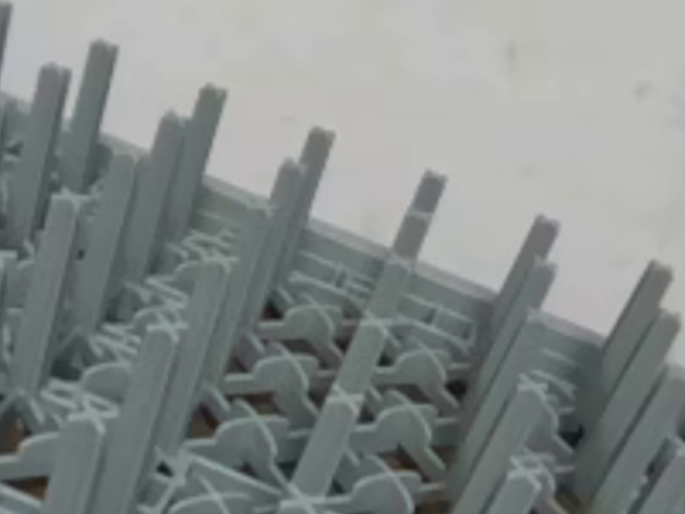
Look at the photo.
Query: i need the depth for the point at 268,107
Result: Its depth is about 61.1 cm.
Query: i need the depth for the point at 481,382
Result: Its depth is about 47.2 cm.
Query: i need the depth for the point at 536,131
Result: Its depth is about 59.1 cm.
